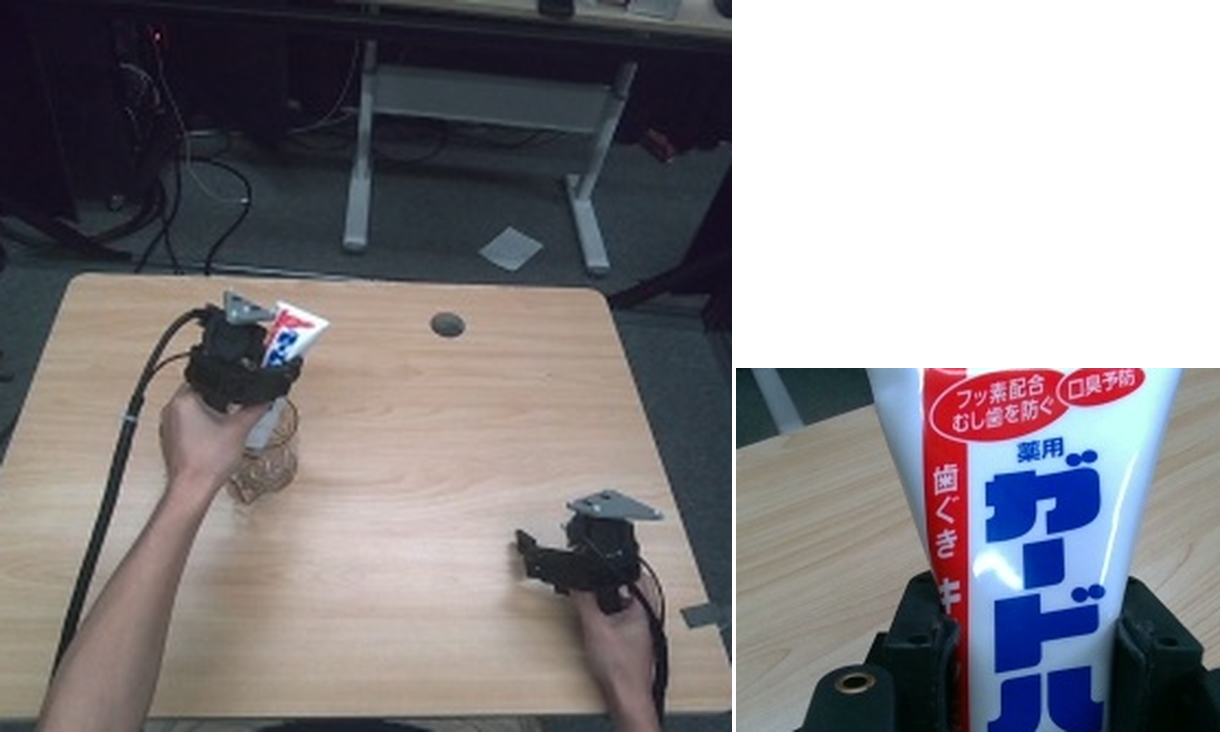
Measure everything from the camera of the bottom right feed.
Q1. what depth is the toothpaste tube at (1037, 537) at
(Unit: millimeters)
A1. I'd say 81 mm.

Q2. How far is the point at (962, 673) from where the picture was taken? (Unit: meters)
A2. I'd say 0.083 m.

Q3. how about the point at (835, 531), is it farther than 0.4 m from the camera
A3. no

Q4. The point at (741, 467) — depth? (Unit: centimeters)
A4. It's roughly 33.9 cm from the lens.

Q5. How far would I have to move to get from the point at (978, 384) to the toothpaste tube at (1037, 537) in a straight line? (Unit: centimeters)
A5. They're about 2.6 cm apart.

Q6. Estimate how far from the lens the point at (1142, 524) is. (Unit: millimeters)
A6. Around 321 mm.

